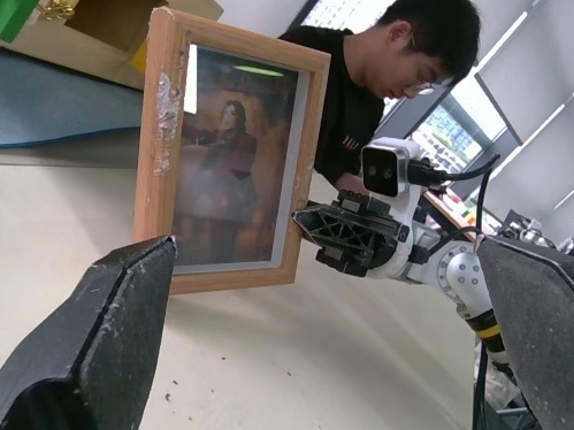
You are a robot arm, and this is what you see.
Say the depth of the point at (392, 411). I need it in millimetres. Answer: 395 mm
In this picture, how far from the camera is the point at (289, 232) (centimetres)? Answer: 38.3 cm
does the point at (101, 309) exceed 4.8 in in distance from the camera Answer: no
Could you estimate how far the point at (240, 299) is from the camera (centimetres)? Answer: 39.0 cm
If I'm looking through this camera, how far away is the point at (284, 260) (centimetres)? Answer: 38.6 cm
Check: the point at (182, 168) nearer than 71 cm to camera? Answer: yes
